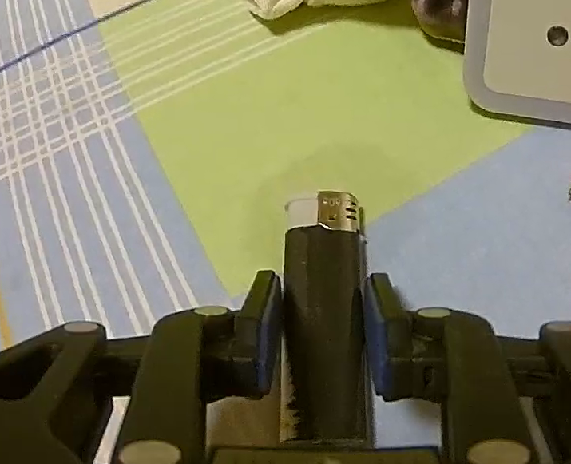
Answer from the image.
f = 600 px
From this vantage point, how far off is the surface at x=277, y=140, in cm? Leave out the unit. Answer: 21.9
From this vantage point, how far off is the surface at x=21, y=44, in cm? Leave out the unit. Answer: 27.7
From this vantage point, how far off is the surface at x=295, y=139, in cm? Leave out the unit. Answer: 21.7
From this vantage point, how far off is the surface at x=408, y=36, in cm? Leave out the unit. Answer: 24.0
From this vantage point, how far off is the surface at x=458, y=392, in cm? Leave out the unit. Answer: 7.9
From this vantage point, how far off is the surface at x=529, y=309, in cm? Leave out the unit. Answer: 16.7
